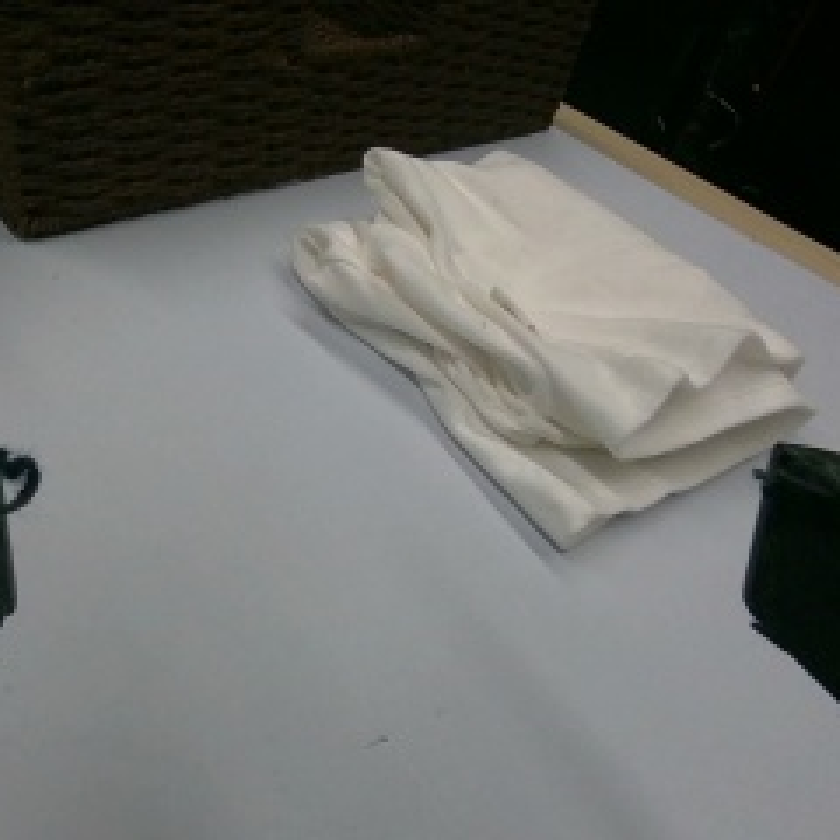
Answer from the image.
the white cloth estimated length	18.8 cm
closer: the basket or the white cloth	The white cloth
